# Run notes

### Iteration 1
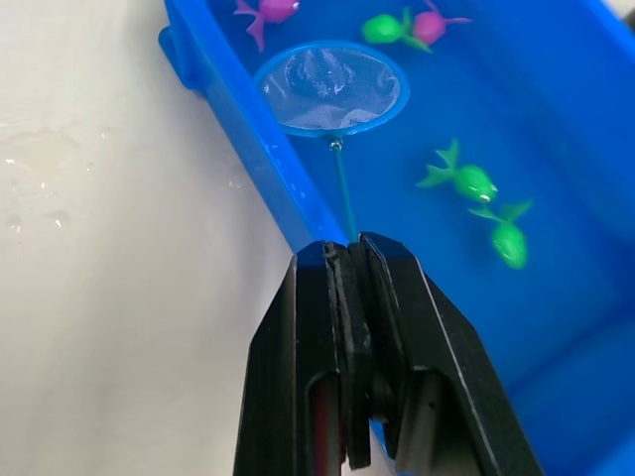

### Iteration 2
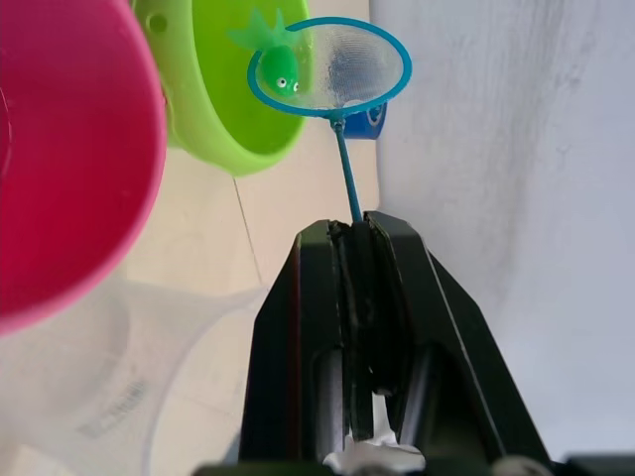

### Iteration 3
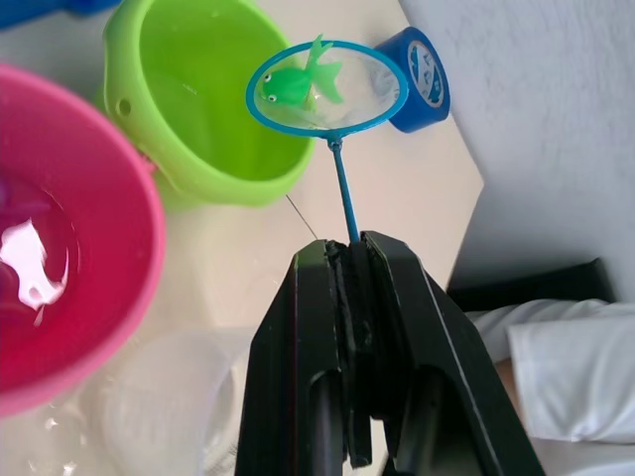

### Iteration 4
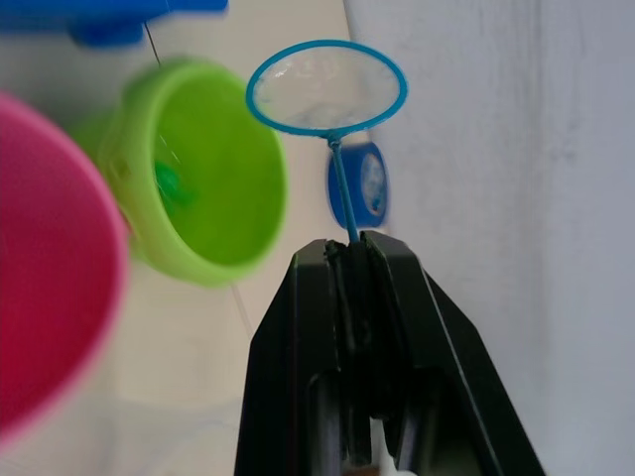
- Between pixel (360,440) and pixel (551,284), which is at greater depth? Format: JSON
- {"estimate": "pixel (551,284)"}
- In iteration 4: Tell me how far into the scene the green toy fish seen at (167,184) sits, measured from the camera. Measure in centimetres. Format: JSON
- {"estimate_cm": 23.5}
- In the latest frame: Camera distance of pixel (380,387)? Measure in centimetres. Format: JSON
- {"estimate_cm": 6.2}
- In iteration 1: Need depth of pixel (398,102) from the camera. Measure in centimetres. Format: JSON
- {"estimate_cm": 18.7}
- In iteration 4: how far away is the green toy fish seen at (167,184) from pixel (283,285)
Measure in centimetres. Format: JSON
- {"estimate_cm": 19.0}
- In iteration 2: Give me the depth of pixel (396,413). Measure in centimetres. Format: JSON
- {"estimate_cm": 6.7}
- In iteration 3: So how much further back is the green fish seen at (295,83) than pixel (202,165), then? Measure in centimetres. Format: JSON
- {"estimate_cm": 2.8}
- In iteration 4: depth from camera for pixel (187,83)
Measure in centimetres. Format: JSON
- {"estimate_cm": 19.9}
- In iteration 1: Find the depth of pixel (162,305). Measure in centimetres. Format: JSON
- {"estimate_cm": 18.5}
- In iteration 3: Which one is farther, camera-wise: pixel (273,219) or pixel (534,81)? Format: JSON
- {"estimate": "pixel (534,81)"}
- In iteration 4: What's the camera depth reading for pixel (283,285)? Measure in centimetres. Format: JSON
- {"estimate_cm": 7.1}
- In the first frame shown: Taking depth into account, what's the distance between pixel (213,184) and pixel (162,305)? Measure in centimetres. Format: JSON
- {"estimate_cm": 6.7}
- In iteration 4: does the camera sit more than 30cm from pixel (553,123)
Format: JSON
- {"estimate": true}
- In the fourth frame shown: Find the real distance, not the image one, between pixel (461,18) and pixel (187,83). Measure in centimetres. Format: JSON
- {"estimate_cm": 51.0}
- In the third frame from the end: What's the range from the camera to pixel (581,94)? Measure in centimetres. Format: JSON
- {"estimate_cm": 55.1}
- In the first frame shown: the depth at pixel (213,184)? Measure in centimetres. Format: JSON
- {"estimate_cm": 20.7}
